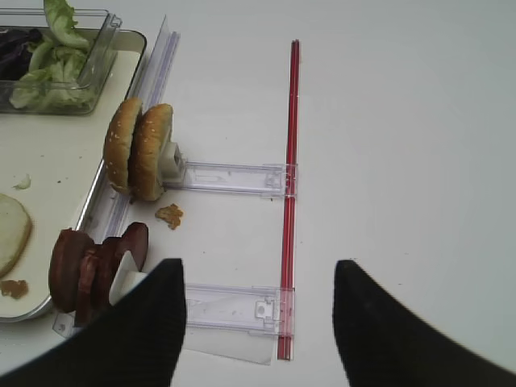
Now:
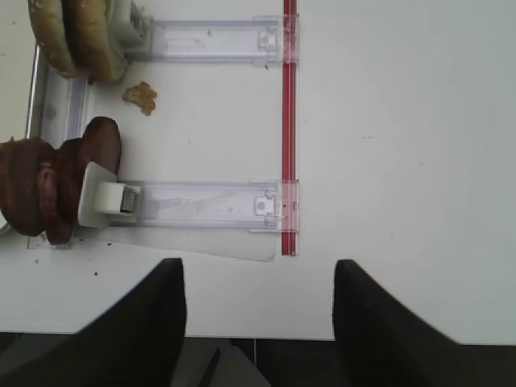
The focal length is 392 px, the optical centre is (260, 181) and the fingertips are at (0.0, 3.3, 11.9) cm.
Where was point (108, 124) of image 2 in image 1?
[144, 228]
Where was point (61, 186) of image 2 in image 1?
[99, 270]
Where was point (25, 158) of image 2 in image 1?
[76, 245]
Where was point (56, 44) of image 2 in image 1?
[120, 164]
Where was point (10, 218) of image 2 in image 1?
[53, 290]
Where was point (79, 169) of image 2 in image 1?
[117, 257]
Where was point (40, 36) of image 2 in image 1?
[110, 158]
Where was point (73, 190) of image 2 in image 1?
[107, 275]
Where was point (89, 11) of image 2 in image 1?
[149, 145]
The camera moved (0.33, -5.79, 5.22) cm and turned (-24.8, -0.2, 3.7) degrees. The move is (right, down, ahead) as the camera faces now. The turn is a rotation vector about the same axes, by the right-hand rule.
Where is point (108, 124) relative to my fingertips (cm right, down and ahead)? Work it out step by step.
Match in image 1: (144, 228)
Lens distortion: small
With the camera's turn undone = (144, 228) rotated by (24.8, 0.2, -3.7) degrees = (139, 62)
Shift in y = 62 - 124 = -62 px
Pixels from centre = 62 - 181 = -119 px
Depth = (focal length * move down - pixels from centre * move ahead) / shift = (392 * (-5.79) - (-119) * 5.22) / (-62) = (-2269.68 - (-621.18)) / (-62) = -1648.5 / (-62) = 26.6 cm
Right of the camera = (x - centre x) * depth / focal length = (108 - 260) * 26.6 / 392 = -10.3 cm
Down from the camera = (y - centre y) * depth / focal length = (124 - 181) * 26.6 / 392 = -3.9 cm
From the fingertips = (right, down, depth) - fingertips = (-10.3, -3.9, 26.6) - (0.0, 3.3, 11.9) = (-10.3, -7.2, 14.7) cm
Between the fingers? no
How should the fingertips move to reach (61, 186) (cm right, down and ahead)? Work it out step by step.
Match in image 1: (99, 270)
Lens distortion: small
With the camera's turn undone = (99, 270) rotated by (24.8, 0.2, -3.7) degrees = (102, 108)
Shift in y = 108 - 186 = -78 px
Pixels from centre = 108 - 181 = -73 px
Depth = (focal length * move down - pixels from centre * move ahead) / shift = (392 * (-5.79) - (-73) * 5.22) / (-78) = (-2269.68 - (-381.06)) / (-78) = -1888.62 / (-78) = 24.2 cm
Right of the camera ≈ -12.1 cm
Down from the camera ≈ 0.3 cm
From the fingertips = (right, down, depth) - fingertips = (-12.1, 0.3, 24.2) - (0.0, 3.3, 11.9) = (-12.1, -3.0, 12.3) cm
Between the fingers? no
